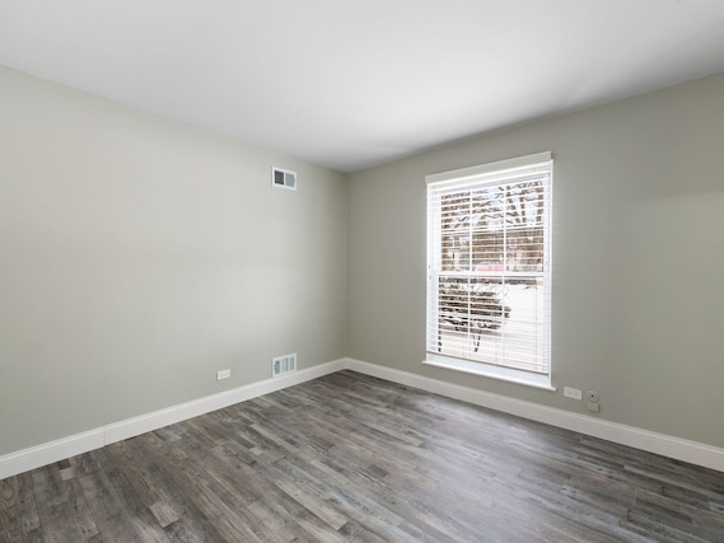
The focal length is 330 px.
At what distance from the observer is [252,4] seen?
163 cm

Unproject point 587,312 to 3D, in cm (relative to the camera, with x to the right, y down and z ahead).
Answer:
(181, 33, 270)

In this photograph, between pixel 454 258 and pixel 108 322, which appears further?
pixel 454 258

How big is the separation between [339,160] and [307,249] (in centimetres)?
113

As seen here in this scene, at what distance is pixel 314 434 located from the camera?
2.67 meters

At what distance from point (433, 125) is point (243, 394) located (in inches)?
124

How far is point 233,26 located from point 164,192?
155 cm

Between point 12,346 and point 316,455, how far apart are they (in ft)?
6.91

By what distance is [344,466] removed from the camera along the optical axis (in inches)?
88.3

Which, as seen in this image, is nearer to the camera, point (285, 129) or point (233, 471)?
point (233, 471)

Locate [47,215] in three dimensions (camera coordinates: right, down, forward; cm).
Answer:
(-213, -38, 222)

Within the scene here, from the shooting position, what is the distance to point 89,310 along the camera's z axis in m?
2.39

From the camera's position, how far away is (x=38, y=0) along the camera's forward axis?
1.59 metres

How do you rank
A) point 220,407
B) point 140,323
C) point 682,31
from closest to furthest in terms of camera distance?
1. point 682,31
2. point 140,323
3. point 220,407

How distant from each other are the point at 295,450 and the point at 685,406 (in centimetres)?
274

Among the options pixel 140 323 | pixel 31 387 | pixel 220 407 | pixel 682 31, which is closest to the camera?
pixel 682 31

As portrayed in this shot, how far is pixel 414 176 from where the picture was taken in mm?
3782

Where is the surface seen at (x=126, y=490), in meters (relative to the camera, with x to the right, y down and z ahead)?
(-1.41, 1.31, 1.97)

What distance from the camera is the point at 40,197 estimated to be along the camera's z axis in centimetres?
219

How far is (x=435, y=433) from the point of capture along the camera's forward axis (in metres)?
2.70

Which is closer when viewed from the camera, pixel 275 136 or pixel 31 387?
pixel 31 387

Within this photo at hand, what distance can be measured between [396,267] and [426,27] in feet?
8.21

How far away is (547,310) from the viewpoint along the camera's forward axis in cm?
289
